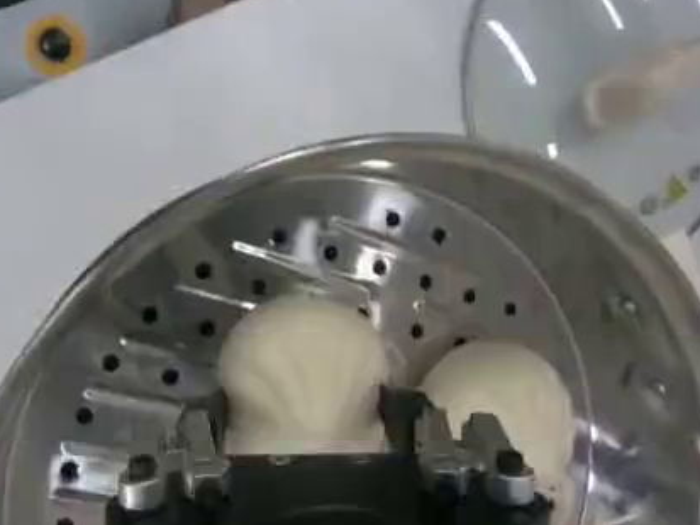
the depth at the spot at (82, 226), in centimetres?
33.8 cm
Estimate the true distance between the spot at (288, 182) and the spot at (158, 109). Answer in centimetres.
17.0 cm
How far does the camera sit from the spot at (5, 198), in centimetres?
32.0 cm
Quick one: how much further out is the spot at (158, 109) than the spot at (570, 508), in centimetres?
5.5 cm
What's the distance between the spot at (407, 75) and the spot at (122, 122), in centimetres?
20.9 cm
